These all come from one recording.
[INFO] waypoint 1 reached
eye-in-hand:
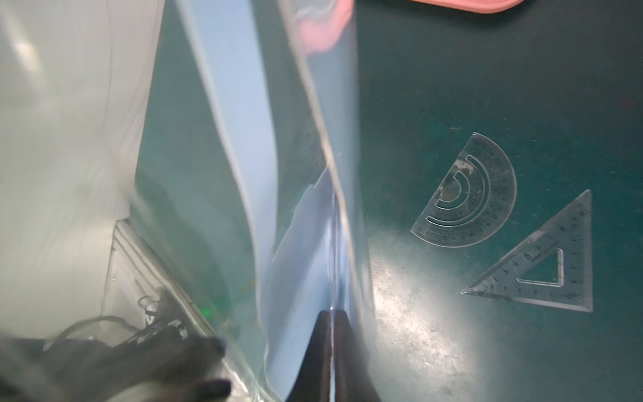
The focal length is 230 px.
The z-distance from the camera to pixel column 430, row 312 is 21.8 centimeters.
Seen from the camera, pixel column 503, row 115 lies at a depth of 18.5 centimeters.
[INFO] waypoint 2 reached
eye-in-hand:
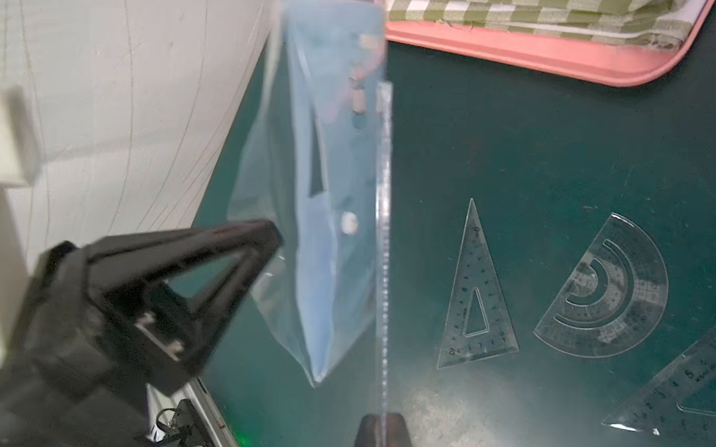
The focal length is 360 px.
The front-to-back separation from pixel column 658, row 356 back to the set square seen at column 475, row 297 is 8.0 centimeters.
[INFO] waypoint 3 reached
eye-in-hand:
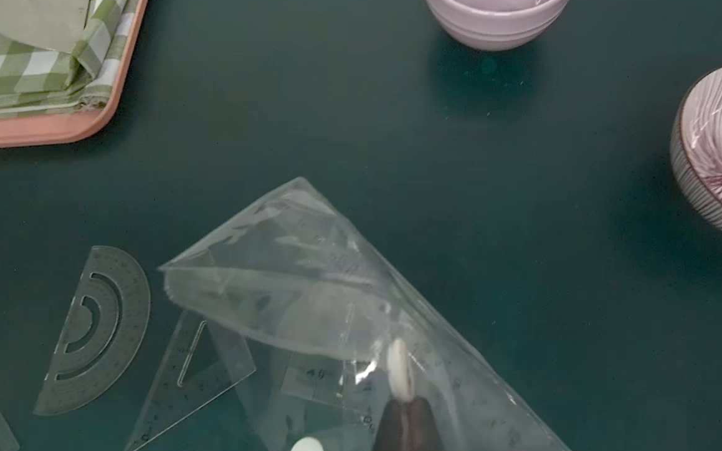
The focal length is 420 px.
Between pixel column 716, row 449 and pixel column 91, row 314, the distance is 39.0 centimeters.
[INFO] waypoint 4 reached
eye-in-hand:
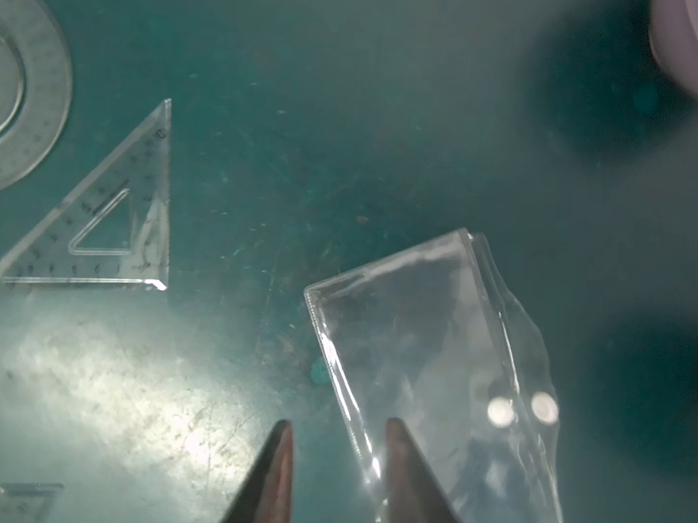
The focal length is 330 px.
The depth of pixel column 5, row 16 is 14.4 centimeters.
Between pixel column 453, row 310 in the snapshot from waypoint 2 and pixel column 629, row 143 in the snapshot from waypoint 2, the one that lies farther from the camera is pixel column 453, row 310 in the snapshot from waypoint 2.
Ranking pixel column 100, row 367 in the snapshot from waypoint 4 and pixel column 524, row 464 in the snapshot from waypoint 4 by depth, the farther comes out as pixel column 524, row 464 in the snapshot from waypoint 4.
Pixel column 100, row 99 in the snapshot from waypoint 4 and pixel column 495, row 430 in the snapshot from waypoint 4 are 25.4 centimeters apart.
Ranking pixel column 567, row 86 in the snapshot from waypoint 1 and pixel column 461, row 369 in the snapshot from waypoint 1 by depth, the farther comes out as pixel column 461, row 369 in the snapshot from waypoint 1.
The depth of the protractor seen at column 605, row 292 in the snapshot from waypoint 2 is 23.9 centimeters.
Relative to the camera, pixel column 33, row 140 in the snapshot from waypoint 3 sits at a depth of 36.2 centimeters.
